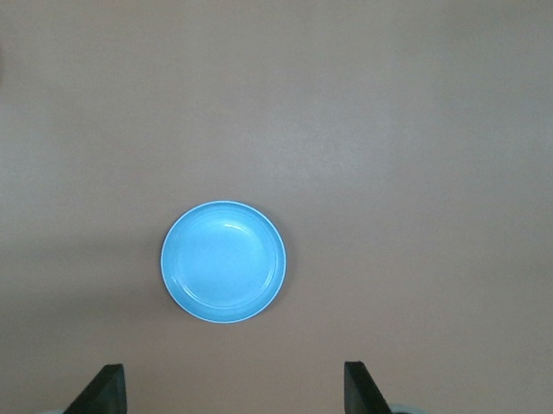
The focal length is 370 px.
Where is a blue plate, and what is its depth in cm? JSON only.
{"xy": [223, 258], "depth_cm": 60.5}
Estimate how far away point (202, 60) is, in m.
0.575
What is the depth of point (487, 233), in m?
0.627
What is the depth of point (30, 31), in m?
0.559
